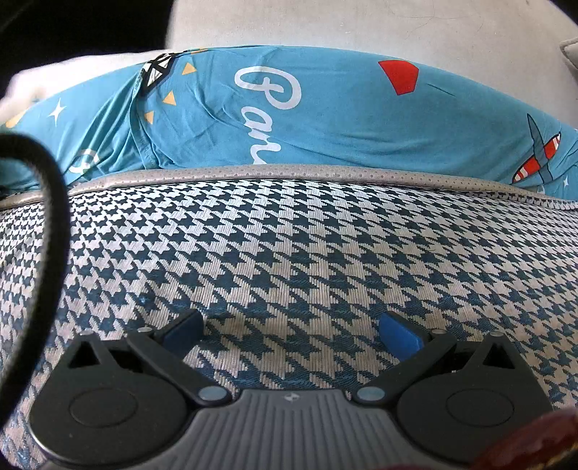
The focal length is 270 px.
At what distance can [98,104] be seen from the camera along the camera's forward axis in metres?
0.275

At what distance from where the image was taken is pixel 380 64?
0.910 ft

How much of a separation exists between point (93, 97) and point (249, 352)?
0.419m

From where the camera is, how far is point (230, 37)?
312mm

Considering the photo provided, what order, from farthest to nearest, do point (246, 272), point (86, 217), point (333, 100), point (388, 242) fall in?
1. point (333, 100)
2. point (86, 217)
3. point (388, 242)
4. point (246, 272)

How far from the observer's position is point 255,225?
21.7 centimetres

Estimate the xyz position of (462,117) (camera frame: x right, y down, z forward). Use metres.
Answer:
(0.246, -0.191, 0.293)

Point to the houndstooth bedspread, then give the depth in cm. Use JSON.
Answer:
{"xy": [307, 246], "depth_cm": 19.8}

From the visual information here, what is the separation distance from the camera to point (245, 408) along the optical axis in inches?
2.05

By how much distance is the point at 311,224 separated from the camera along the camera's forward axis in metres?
0.219

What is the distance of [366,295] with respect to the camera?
0.163 m

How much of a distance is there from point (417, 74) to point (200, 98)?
0.289 metres

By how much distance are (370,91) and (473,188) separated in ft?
0.608

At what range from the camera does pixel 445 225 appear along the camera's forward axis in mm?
225

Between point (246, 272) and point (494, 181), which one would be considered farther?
point (494, 181)

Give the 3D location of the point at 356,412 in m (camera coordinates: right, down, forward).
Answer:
(0.014, 0.035, 0.050)

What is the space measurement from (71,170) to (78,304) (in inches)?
11.64

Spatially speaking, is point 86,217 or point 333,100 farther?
point 333,100

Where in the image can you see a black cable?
[50,231]

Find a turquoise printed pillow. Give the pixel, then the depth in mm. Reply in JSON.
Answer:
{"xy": [325, 112], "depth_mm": 294}
